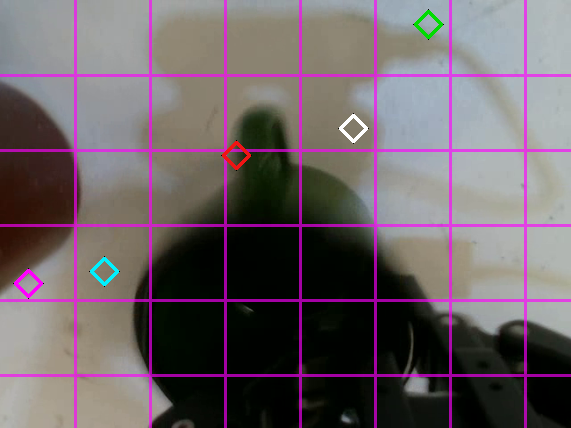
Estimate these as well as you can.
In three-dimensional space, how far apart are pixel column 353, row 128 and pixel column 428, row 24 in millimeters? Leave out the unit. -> 51
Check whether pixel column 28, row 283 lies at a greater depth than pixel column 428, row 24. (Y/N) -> Y
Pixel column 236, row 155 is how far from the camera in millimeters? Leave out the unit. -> 236
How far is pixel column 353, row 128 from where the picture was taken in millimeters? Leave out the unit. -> 235
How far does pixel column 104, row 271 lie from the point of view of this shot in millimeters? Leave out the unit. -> 255
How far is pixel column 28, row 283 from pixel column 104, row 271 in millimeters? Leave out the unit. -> 37
